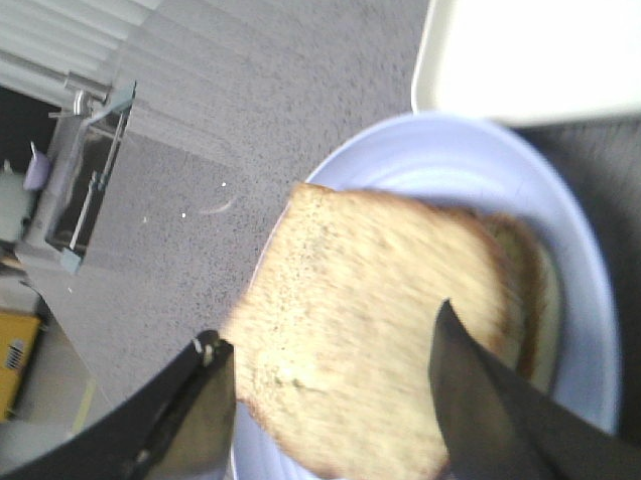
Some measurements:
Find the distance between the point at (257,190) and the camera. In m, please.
I'd estimate 0.417 meters.
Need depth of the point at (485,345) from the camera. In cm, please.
I'd say 15.6 centimeters.
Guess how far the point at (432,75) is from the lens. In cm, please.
Depth: 26.6 centimeters.
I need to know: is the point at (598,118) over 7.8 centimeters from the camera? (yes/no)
Yes
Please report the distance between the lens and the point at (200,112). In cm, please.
Close to 59.2 centimeters.
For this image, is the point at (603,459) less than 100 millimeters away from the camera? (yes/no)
Yes
